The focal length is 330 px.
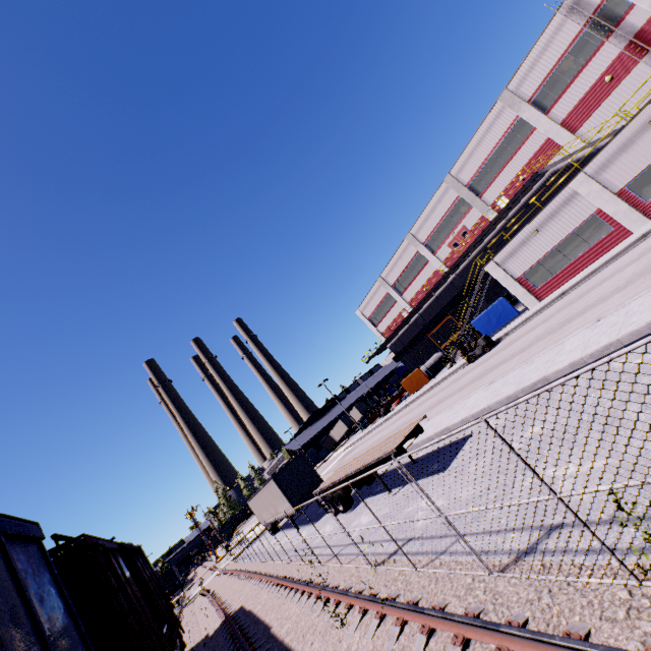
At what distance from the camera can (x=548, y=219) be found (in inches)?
910

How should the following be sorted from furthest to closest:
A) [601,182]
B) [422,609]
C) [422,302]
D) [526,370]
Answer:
[422,302], [601,182], [526,370], [422,609]

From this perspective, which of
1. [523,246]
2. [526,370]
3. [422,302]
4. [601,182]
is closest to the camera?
[526,370]

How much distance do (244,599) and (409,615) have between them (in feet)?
45.4

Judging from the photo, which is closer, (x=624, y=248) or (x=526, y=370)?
(x=526, y=370)

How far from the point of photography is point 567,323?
14.7 metres

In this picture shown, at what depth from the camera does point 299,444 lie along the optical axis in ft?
248

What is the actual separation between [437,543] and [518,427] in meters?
4.67

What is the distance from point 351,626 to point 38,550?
5660mm

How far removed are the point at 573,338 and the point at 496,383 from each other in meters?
3.52

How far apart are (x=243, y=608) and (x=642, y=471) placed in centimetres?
1579

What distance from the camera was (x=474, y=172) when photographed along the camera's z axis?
32469mm

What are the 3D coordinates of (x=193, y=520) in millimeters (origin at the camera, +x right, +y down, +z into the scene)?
(-22106, 32690, 54625)

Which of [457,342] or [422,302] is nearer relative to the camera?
[457,342]

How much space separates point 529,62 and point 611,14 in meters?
5.06

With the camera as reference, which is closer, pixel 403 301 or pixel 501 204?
pixel 501 204

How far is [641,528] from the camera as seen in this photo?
3783 mm

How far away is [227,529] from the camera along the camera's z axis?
71.6 m

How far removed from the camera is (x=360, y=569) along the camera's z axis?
8469 millimetres

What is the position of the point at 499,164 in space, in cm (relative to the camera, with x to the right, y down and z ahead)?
(1650, -1525, 3078)

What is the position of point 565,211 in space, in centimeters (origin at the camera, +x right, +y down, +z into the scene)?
(1640, -783, 2228)

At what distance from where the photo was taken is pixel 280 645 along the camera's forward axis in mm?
8117

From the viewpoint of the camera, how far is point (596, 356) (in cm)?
898
